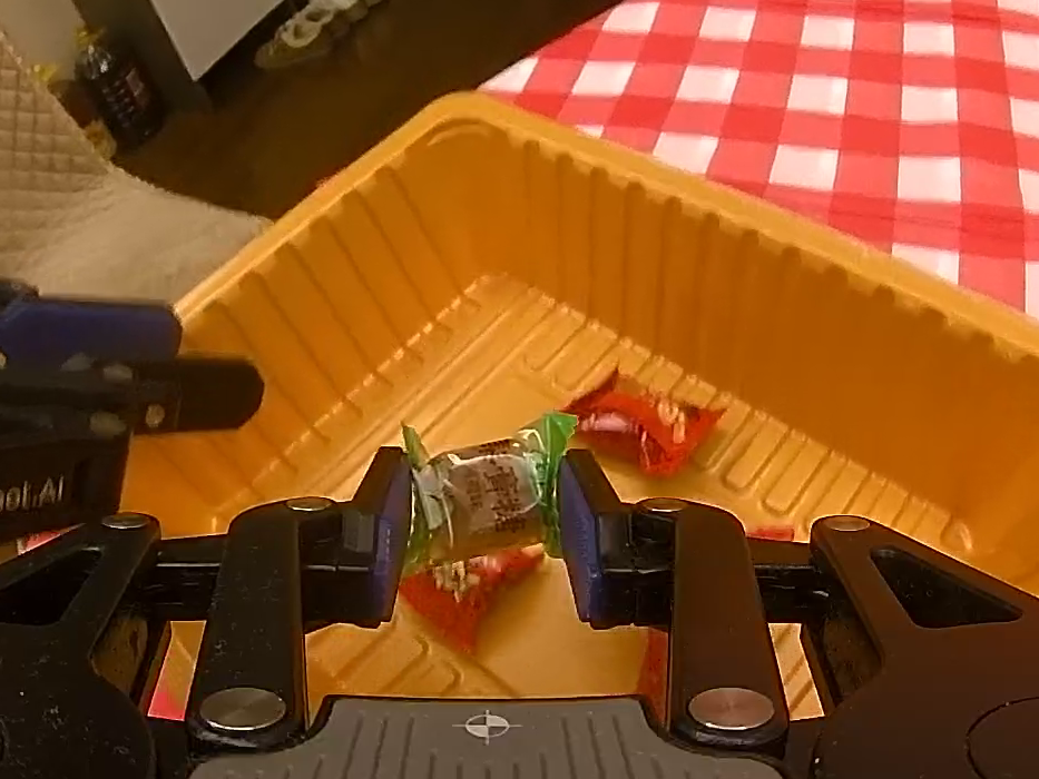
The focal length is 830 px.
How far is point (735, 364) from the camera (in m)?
0.26
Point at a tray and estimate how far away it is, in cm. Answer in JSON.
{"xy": [478, 269], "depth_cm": 33.5}
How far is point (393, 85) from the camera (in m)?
1.90
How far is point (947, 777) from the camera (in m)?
0.04
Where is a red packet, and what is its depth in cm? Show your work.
Location: (627, 421)
Opposite edges: (625, 460), (652, 390)
Span in pixels = sqrt((652 - 625)^2 + (460 - 390)^2) = 75 px
Real span ≈ 2.4 cm
Distance from the camera = focal length * real span / span in pixels = 830 * 2.4 / 75 = 26.6 cm
